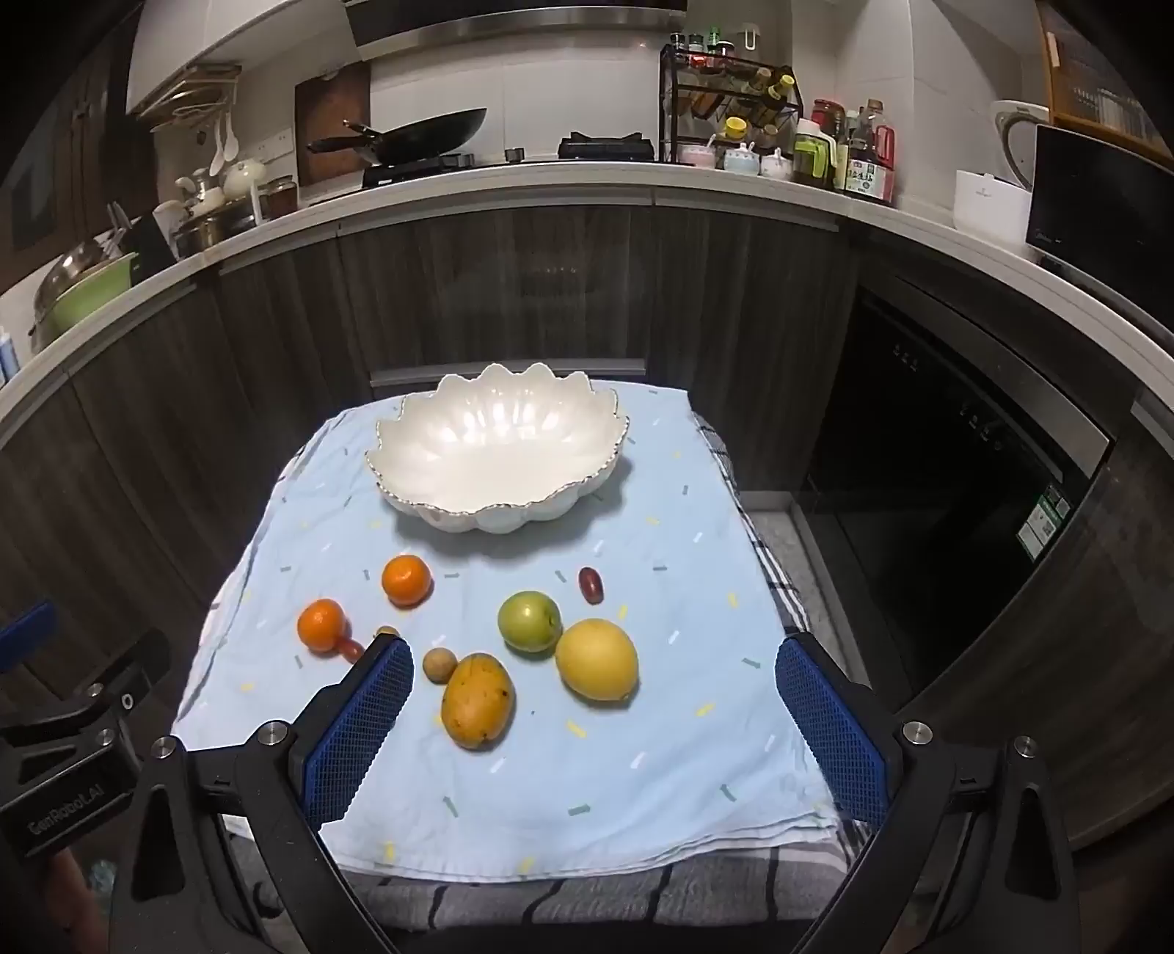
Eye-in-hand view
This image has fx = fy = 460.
> Width of the green apple greater than 1.8 centimetres? Write 1 for yes and 0 for no.
1
> What's the depth to the white bowl seen at x=495, y=452? No need to be exact. Say it as you would aloud.
Fifty-three centimetres.
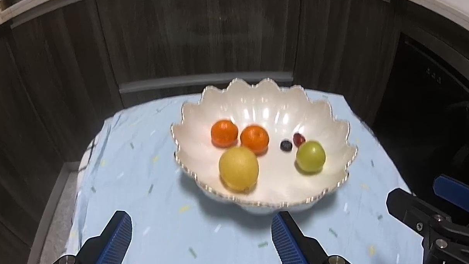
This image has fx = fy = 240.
> Width of the yellow lemon seen at x=239, y=169 greater than 10 centimetres? Write 1 for yes and 0 for no.
0
> What's the depth to the yellow lemon seen at x=239, y=169? No need to be exact. Say it as you would aloud.
Thirty-one centimetres.
